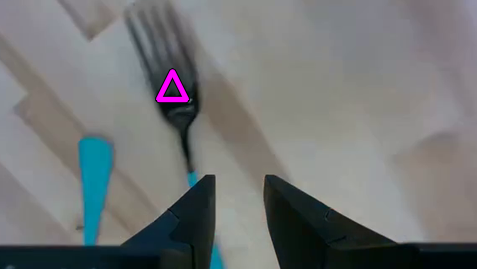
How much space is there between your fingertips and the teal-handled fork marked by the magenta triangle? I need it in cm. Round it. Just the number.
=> 6
